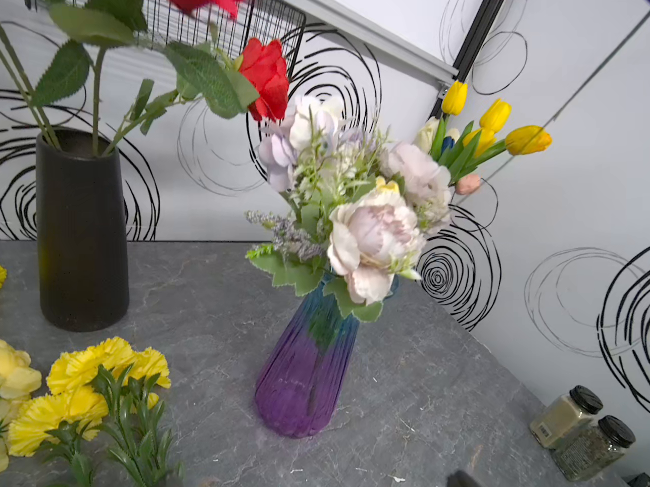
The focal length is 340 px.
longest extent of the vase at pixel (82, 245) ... 9 in
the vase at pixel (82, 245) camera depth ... 15 in
